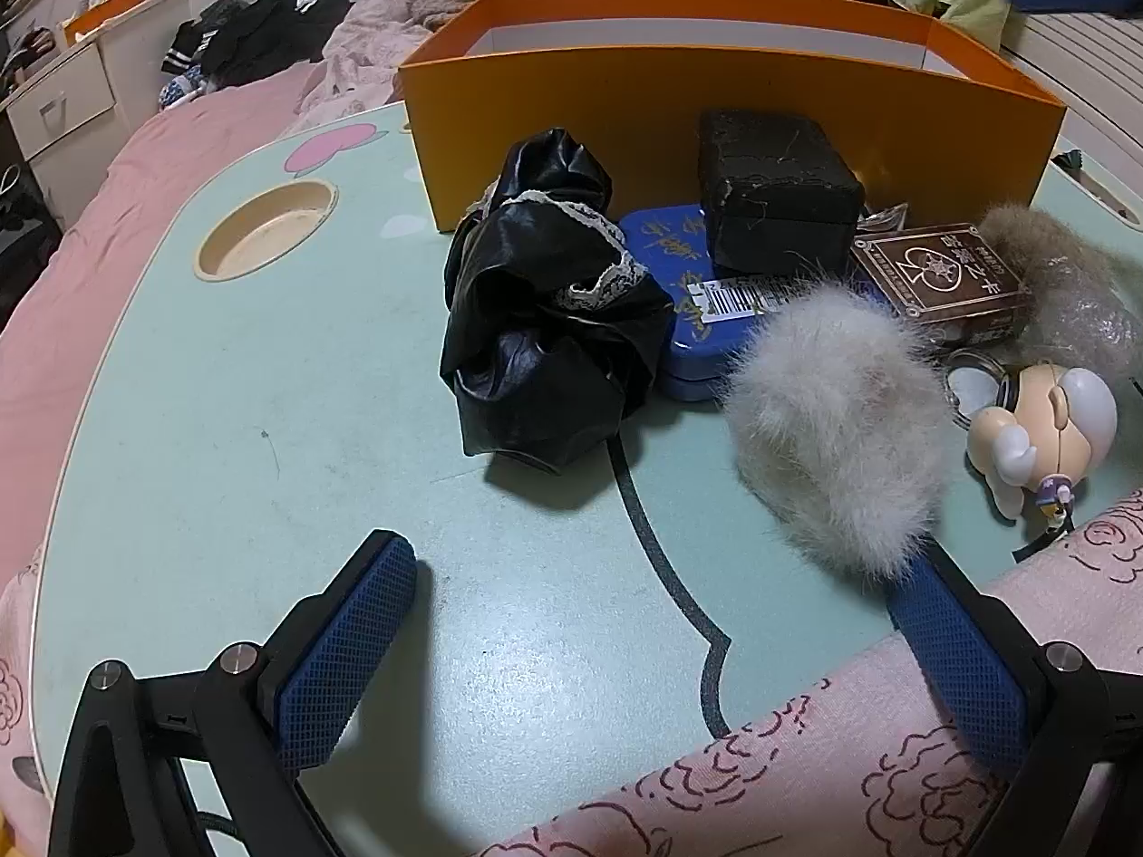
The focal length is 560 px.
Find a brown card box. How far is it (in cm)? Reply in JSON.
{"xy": [940, 276], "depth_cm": 14.9}
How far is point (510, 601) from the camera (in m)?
0.108
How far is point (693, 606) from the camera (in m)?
0.109
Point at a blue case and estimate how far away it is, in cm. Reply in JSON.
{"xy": [663, 239], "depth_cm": 15.4}
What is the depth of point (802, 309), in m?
0.104
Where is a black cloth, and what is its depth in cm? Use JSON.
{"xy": [547, 374], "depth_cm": 10.9}
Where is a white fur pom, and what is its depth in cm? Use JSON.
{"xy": [834, 407], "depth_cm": 9.2}
